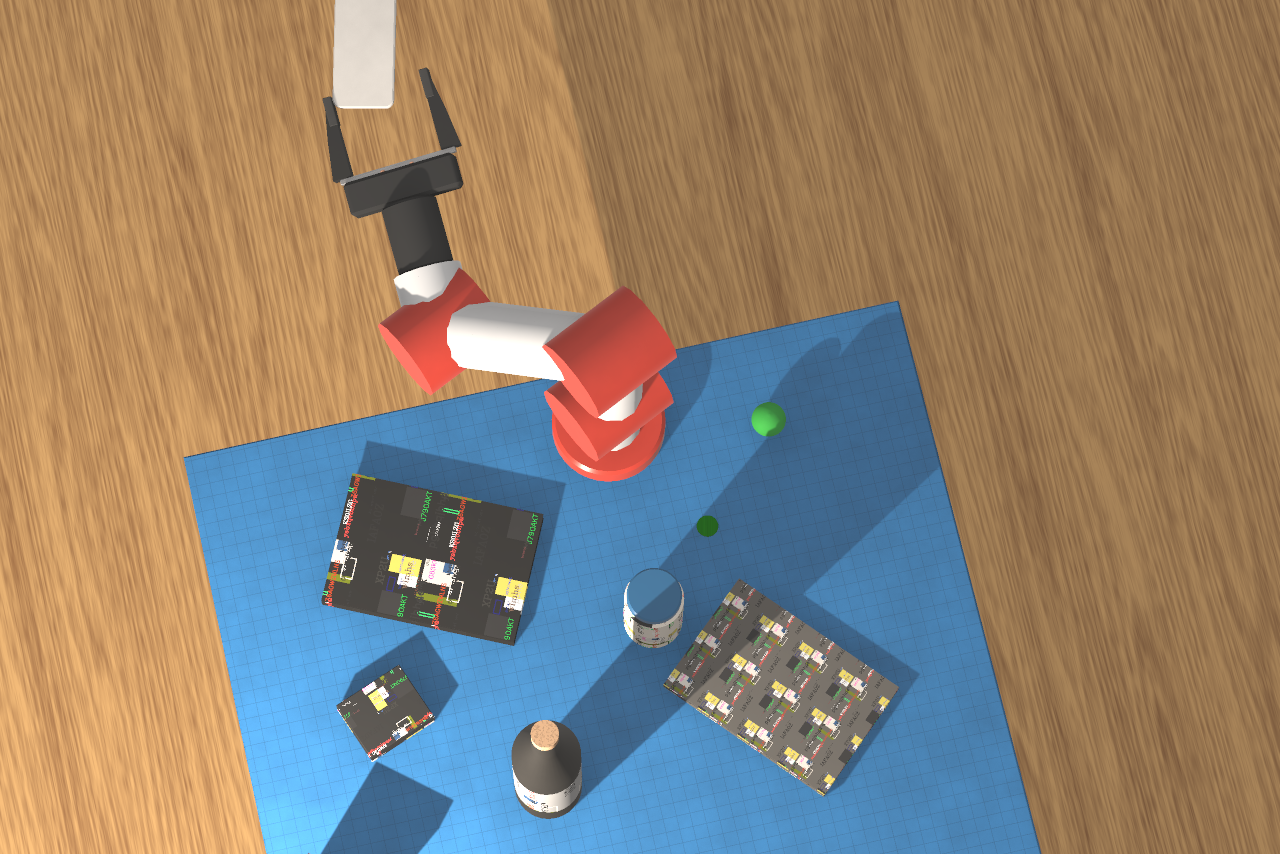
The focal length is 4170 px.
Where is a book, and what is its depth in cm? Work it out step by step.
Location: (781, 687)
Edge pixels: (701, 632), (861, 742)
Apparent size = sqrt((861 - 701)**2 + (742 - 632)**2) = 194 px
Actual size ~ 22.0 cm
Distance from the camera = focal length * actual size / apparent size = 4170 * 22.0 / 194 = 472.9 cm
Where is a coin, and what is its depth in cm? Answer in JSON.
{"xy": [707, 526], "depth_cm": 478.6}
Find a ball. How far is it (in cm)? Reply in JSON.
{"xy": [768, 419], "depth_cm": 478.2}
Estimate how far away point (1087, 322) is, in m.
5.79
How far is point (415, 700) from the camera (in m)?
4.70
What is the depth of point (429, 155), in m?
4.64
